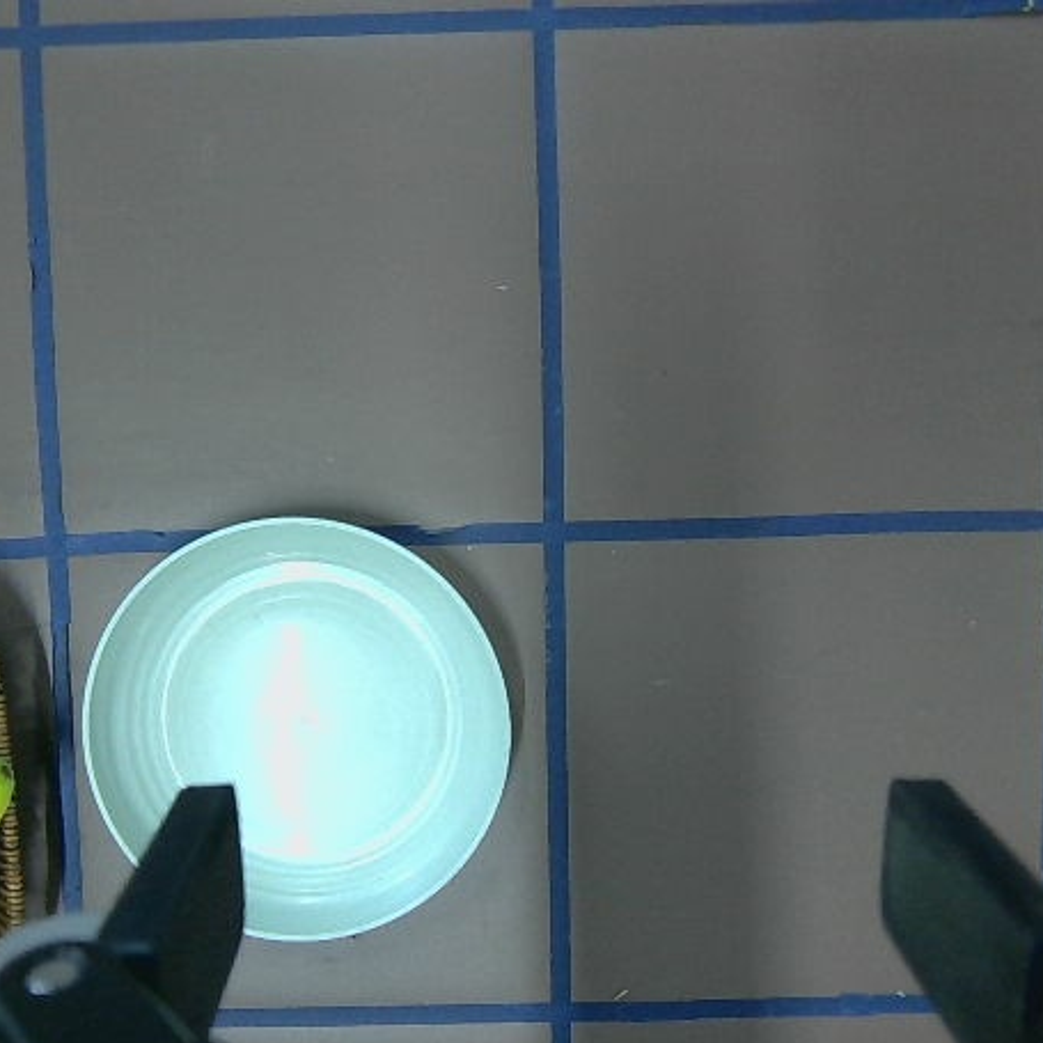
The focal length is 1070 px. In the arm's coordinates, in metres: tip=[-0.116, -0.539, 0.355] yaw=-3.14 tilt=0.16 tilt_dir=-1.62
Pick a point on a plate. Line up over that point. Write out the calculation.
Plate: at (294, 663)
Spot straight below the gripper: (519, 589)
Error right in the image ≈ -0.108 m
Error up in the image ≈ -0.034 m
Image right, in the arm's axes = (cos(yaw), sin(yaw)) = (cos(-3.14), sin(-3.14)) = (-1.000, -0.002)
Image up, in the arm's axes = (-sin(yaw), cos(yaw)) = (0.002, -1.000)
Move = error right × image right + error up × image up = -0.108 × (-1.000, -0.002) + (-0.034) × (0.002, -1.000) = (0.108, 0.034) m
New position = tip + move = (-0.116, -0.539) + (0.108, 0.034) = (-0.008, -0.505) m
Distance to move = √(0.108² + 0.034²) = 0.113 m
Already lined up (within 0.02 m)? 0.113 ≥ 0.02, so no
